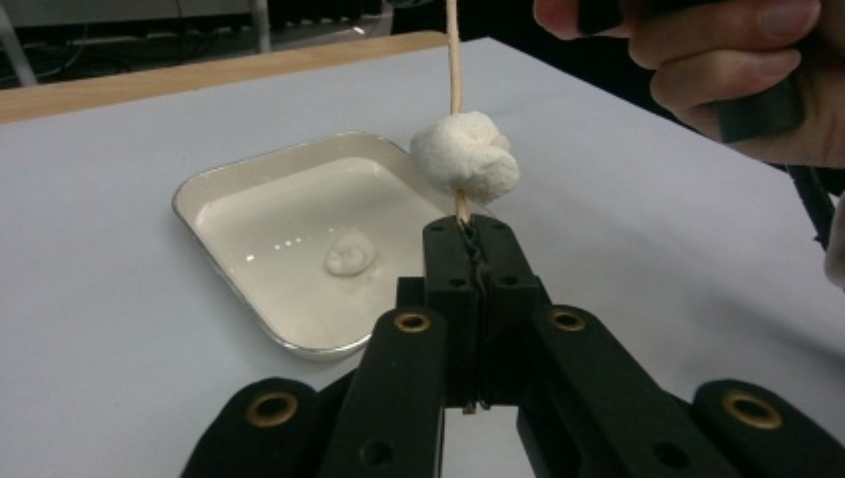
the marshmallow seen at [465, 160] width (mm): 26
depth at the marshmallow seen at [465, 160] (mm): 116
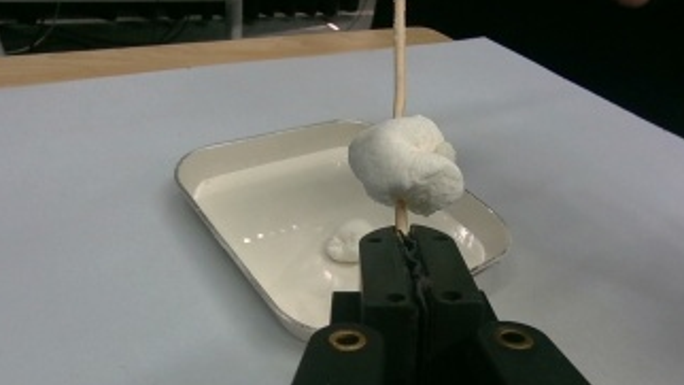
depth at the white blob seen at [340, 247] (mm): 246
